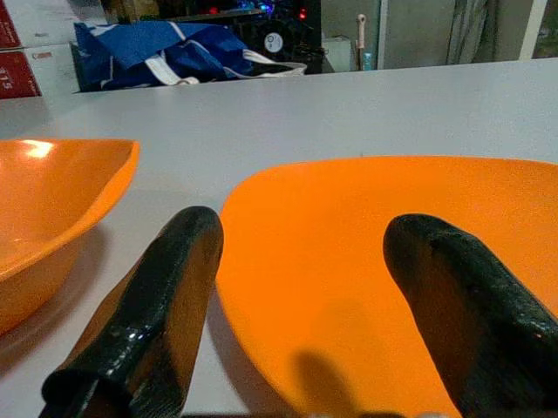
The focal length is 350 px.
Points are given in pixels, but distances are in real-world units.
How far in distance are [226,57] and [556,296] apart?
80.8 centimetres

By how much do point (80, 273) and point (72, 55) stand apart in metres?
0.83

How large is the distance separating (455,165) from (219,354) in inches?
8.04

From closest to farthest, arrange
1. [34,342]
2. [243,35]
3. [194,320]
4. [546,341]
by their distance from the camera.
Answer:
[546,341], [194,320], [34,342], [243,35]

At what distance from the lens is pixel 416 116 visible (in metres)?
0.39

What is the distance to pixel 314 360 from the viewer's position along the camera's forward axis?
0.12m

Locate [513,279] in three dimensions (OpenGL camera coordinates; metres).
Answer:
(0.044, -0.015, -0.066)

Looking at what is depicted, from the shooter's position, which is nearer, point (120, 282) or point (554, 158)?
point (120, 282)

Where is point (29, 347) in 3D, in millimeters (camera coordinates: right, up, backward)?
(-106, -61, -147)

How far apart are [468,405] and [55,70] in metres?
0.94

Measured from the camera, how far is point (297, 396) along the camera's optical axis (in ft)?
0.35

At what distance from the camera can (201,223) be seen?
0.09 m

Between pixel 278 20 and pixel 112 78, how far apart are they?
0.45 m

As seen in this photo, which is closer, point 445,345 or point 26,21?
point 445,345

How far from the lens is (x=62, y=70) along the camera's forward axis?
787 mm

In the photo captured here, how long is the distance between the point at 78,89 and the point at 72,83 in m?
0.02

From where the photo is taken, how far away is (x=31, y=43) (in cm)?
71.6

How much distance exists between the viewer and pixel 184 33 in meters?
0.77

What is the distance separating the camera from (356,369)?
12.0 centimetres

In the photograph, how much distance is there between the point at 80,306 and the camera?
16.6cm

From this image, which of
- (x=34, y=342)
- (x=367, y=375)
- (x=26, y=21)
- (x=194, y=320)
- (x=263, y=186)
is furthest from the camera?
(x=26, y=21)

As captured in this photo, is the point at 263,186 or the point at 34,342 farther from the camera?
the point at 263,186

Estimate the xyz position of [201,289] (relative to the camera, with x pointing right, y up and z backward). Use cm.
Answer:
(-1.8, -2.0, -8.3)
